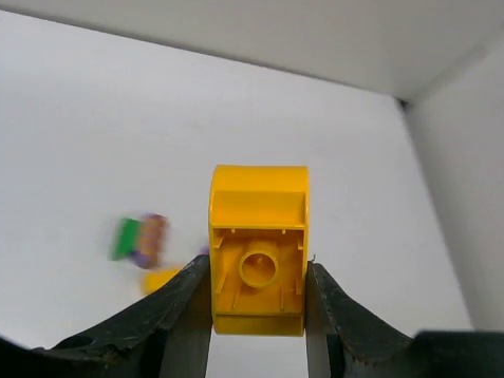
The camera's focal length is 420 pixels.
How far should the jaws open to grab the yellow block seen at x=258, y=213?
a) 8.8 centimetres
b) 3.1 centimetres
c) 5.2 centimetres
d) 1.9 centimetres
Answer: b)
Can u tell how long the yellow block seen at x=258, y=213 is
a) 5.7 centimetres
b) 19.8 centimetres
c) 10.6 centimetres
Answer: a)
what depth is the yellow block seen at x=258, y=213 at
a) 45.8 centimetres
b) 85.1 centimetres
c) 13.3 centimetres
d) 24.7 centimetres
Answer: c)
